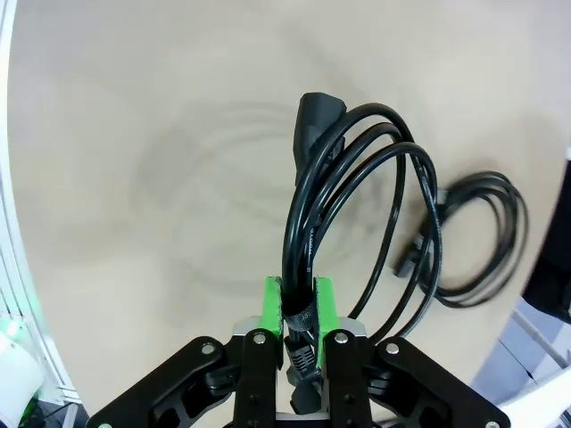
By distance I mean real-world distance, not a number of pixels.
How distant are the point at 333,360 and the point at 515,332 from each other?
2304 mm

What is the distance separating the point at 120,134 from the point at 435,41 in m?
0.260

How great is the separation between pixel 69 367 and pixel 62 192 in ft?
0.704

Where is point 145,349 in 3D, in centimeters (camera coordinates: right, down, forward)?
(-14.2, 12.9, 28.5)

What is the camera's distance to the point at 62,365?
0.457 m

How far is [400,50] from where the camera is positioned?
219 mm

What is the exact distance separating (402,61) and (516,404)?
0.912m

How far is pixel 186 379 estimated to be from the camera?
3.54 inches

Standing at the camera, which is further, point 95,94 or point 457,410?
point 95,94

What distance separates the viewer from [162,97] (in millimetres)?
204

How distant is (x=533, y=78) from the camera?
0.804 feet

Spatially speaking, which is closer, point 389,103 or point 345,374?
point 345,374

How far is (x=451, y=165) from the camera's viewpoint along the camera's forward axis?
0.870 ft

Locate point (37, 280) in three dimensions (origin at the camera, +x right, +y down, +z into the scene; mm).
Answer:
(-237, 56, 237)

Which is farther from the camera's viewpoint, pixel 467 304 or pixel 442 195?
pixel 467 304

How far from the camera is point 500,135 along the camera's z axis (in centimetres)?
26.3

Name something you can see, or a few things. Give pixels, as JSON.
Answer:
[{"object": "coiled cable", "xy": [357, 160]}]

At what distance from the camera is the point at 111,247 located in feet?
0.782
